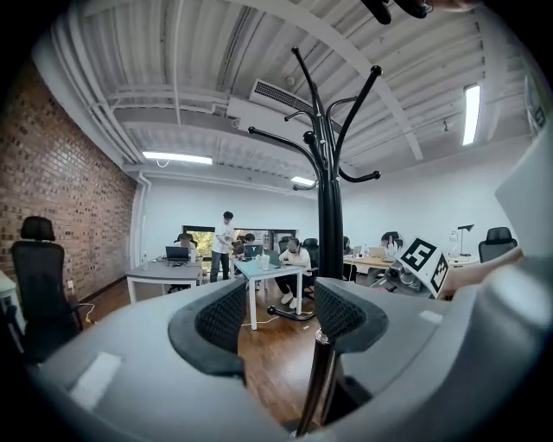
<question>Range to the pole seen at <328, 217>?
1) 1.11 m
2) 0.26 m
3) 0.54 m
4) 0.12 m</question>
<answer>2)</answer>
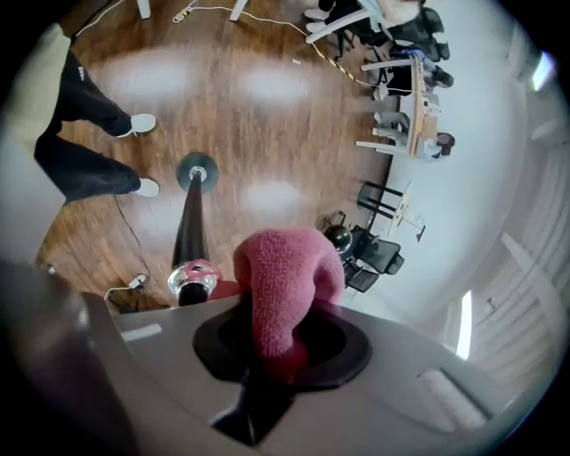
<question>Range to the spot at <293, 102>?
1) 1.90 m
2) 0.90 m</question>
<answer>2)</answer>
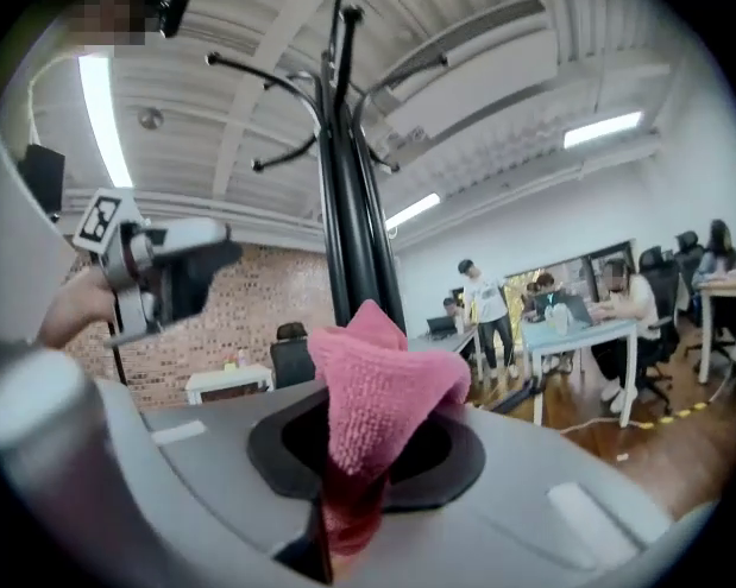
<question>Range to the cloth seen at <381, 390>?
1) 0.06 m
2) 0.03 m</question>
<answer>1)</answer>
